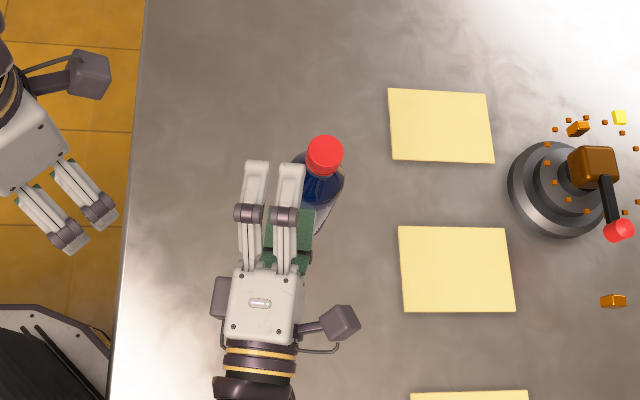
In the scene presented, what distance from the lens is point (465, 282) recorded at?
73.8 centimetres

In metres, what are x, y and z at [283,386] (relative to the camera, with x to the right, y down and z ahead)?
(-0.032, 0.161, 0.466)

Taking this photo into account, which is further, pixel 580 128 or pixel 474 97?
pixel 474 97

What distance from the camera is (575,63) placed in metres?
0.901

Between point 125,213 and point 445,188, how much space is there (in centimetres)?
44.7

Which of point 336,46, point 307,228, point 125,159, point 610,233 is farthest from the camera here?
point 125,159

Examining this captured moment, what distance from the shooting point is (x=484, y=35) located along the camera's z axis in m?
0.891

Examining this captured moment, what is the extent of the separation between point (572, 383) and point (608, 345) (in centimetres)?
8.0

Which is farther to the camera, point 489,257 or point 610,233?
point 489,257

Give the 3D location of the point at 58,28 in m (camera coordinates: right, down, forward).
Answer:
(-0.840, -0.551, 1.731)

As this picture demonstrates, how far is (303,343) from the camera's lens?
2.241 ft

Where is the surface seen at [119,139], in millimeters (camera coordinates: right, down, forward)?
(-610, -184, 1639)

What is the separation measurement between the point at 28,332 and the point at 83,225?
41.5 cm

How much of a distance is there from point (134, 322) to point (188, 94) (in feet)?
1.064

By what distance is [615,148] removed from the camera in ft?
2.810

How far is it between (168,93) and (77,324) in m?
0.699

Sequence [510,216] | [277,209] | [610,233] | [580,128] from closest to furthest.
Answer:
[277,209] < [610,233] < [580,128] < [510,216]

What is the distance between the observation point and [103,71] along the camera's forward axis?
0.365 m

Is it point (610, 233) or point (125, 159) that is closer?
point (610, 233)

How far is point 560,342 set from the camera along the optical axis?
736mm

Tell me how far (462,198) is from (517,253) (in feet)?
0.359

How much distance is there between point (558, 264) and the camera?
2.540 feet

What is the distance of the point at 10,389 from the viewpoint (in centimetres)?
77.1
